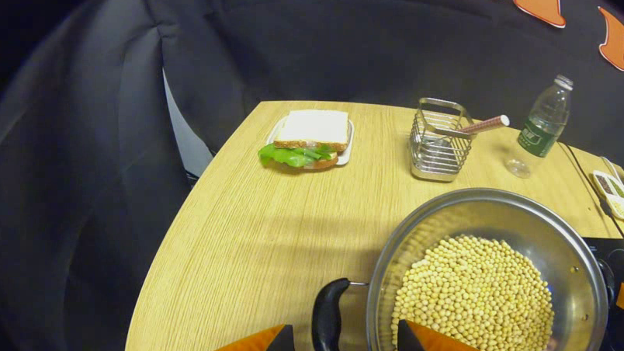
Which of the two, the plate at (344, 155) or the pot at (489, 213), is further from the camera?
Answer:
The plate.
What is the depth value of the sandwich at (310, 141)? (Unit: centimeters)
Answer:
33.4 centimeters.
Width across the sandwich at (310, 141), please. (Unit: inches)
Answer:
4.3 inches.
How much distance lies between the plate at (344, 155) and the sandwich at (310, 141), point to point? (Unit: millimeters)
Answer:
70 millimeters.
